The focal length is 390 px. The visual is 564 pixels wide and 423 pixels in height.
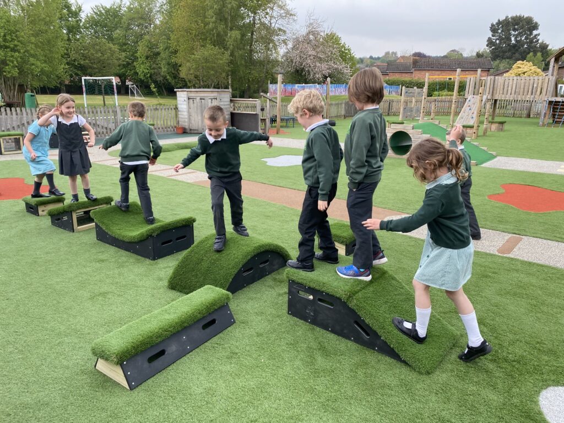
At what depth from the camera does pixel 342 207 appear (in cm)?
754

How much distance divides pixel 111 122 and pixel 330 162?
1648cm

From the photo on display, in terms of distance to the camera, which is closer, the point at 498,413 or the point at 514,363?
the point at 498,413

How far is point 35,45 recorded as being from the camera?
1132 inches

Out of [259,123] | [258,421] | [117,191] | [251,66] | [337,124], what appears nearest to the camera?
[258,421]

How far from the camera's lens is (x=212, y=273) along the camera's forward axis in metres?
4.08

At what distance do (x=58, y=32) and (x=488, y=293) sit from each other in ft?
116

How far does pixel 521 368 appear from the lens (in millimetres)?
2979

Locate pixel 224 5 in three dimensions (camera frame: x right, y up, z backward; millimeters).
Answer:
(-4685, 16906, -32281)

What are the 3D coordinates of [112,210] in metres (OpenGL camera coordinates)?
(-2.47, 0.02, -5.72)

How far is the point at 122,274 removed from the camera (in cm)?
459

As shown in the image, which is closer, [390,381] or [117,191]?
[390,381]

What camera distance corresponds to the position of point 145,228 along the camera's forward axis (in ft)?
16.6

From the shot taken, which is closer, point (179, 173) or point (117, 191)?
point (117, 191)

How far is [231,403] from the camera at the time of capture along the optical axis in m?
2.61

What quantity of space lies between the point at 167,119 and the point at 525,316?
18873 mm

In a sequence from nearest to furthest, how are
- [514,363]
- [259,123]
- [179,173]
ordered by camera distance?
1. [514,363]
2. [179,173]
3. [259,123]

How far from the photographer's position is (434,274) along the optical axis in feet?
9.41

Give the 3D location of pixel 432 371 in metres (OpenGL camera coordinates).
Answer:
(1.12, -1.19, -2.93)

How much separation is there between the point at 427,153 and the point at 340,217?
4113 millimetres

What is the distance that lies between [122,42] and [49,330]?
71.4 metres

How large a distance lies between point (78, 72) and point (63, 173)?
182 feet

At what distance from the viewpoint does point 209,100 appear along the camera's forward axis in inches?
744
